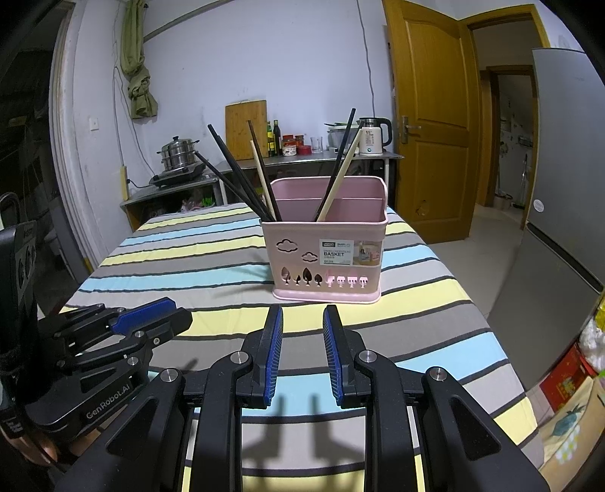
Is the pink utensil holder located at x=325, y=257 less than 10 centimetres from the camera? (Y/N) N
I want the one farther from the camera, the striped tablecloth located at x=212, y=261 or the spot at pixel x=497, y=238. the spot at pixel x=497, y=238
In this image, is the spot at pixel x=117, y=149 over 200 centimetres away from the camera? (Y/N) N
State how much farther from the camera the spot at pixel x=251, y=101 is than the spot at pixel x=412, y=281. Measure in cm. roughly 107.2 centimetres
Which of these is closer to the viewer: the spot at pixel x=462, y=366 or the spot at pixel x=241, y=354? the spot at pixel x=241, y=354
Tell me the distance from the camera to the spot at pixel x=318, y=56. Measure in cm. roughly 125.7 centimetres
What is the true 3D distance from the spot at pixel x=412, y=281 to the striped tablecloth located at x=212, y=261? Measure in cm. roughly 34.0 centimetres
